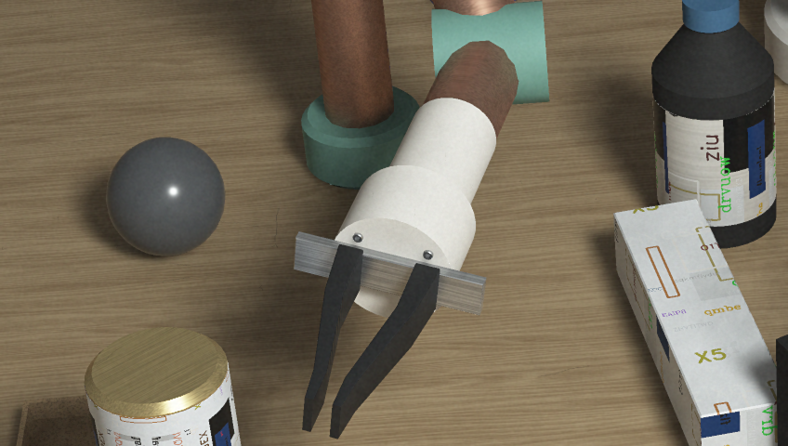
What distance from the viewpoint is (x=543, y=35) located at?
1.378 m

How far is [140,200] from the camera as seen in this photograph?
148.6 cm

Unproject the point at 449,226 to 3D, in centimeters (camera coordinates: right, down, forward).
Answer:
(2.6, 0.2, 126.0)

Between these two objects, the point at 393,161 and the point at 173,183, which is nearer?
the point at 393,161

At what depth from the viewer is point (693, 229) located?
4.697 feet

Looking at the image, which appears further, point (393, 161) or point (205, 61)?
point (205, 61)

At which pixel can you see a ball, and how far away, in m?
(165, 196), 1.484 m

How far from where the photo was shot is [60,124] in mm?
1658

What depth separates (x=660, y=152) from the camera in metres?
1.473

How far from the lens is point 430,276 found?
48.93 inches

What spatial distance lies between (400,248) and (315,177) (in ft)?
1.092

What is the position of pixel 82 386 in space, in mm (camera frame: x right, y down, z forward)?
(-165, 87, 1432)

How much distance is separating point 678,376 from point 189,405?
0.265 metres

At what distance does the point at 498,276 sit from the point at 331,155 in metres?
0.136

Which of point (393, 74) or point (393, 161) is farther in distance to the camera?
point (393, 74)

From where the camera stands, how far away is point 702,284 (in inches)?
54.69

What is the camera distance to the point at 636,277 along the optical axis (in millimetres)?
1415

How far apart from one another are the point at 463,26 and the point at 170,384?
274mm
